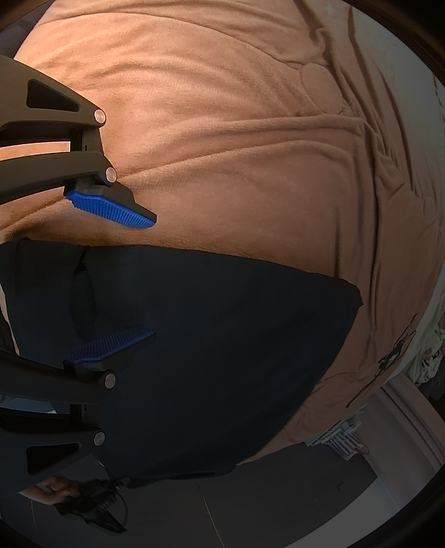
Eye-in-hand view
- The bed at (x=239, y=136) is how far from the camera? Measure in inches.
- around 4.4 inches
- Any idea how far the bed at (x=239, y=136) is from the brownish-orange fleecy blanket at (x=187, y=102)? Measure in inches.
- around 1.6 inches
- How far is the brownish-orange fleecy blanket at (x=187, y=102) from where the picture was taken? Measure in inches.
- around 3.7 inches
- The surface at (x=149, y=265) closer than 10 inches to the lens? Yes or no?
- yes
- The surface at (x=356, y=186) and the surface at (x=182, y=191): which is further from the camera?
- the surface at (x=356, y=186)
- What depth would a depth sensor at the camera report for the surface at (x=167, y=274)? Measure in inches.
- around 5.0 inches
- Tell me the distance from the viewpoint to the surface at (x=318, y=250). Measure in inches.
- around 6.8 inches
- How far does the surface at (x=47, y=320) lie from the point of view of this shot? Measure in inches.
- around 4.3 inches
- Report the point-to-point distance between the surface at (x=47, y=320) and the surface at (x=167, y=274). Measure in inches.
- around 3.6 inches
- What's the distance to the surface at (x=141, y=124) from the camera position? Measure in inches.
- around 3.7 inches
